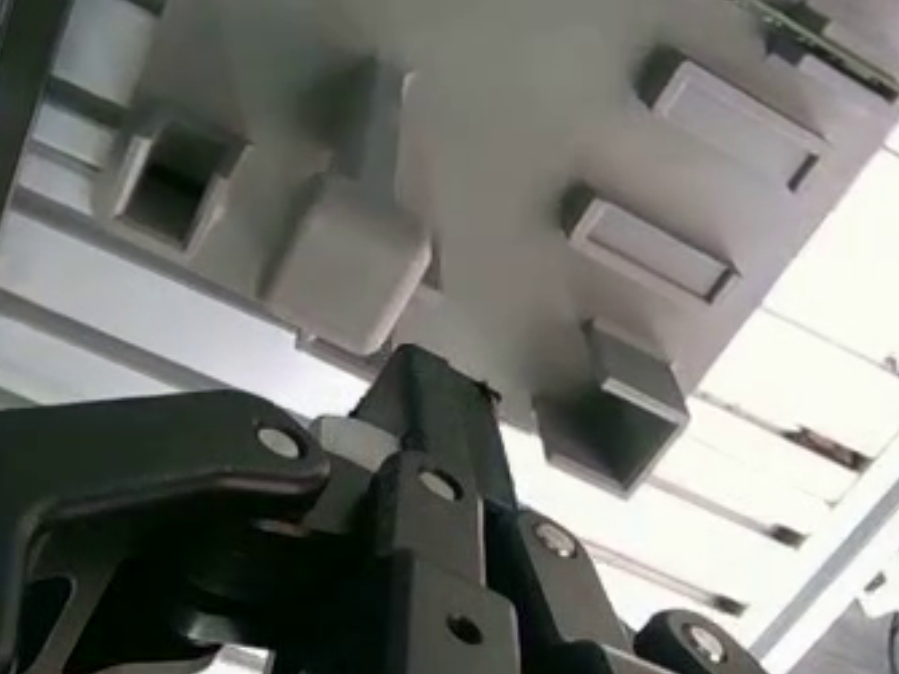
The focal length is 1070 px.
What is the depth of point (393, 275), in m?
0.22
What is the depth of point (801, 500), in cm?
41.3
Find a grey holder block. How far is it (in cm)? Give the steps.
Position in the image: (607, 433)
Edge pixels: (571, 471), (653, 351)
Apparent size = √((653 - 571)² + (471 - 351)²) = 145 px
Real size ≈ 5.1 cm
Distance from the camera = focal length × real size / apparent size = 1070 × 5.1 / 145 = 37.6 cm
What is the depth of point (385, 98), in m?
0.30
